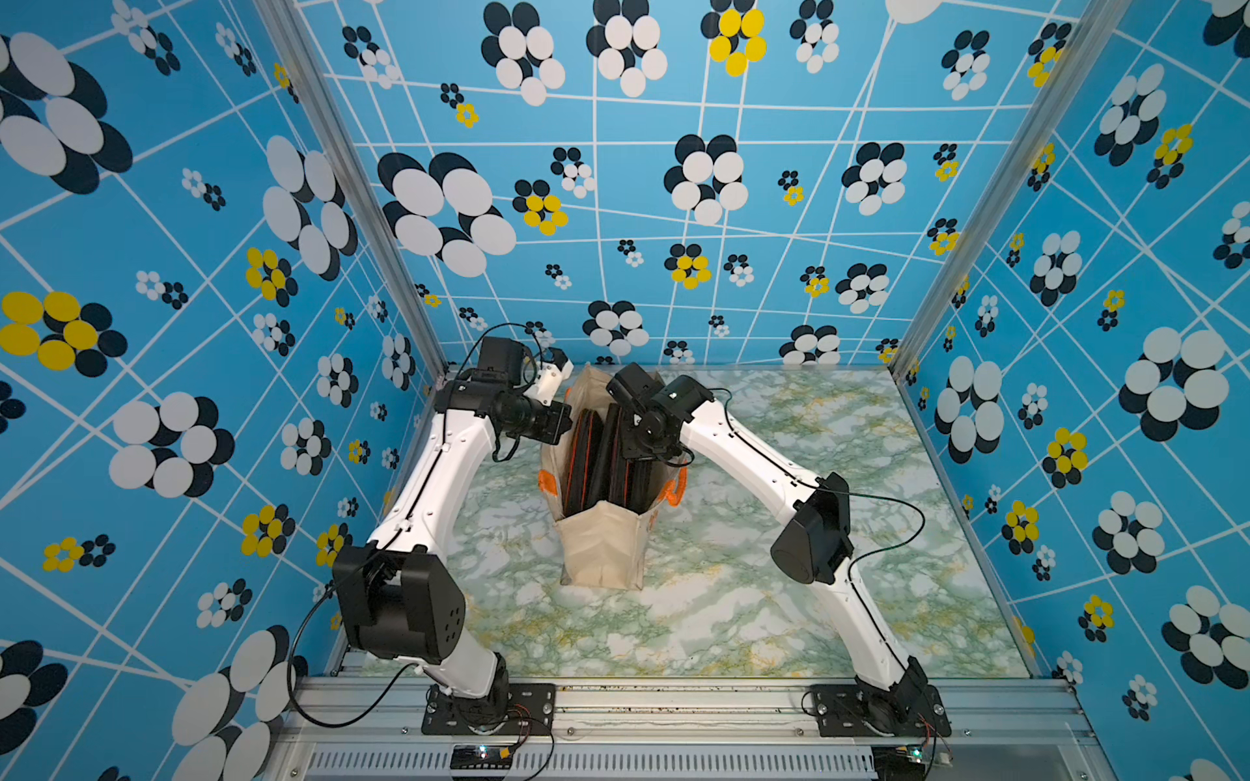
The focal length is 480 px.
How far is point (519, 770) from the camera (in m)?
0.71
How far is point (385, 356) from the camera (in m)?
1.02
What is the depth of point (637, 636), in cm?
82.7
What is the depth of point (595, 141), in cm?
85.9
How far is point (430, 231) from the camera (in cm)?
97.7
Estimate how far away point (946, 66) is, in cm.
76.6
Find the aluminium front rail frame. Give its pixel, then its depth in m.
(369, 728), 0.737 m
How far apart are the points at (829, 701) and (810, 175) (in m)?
0.91
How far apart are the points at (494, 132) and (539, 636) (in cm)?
88.2
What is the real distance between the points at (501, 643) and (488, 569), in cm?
13.8
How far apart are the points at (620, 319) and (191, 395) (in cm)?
79.2
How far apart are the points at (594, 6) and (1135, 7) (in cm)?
76.8
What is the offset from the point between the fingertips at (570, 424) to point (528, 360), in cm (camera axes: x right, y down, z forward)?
-3.9, -9.5, -15.1
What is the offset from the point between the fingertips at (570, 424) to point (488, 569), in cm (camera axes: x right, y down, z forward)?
-16.4, 27.6, 6.5
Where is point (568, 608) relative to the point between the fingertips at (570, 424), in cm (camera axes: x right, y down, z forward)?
-0.6, 32.9, 1.8
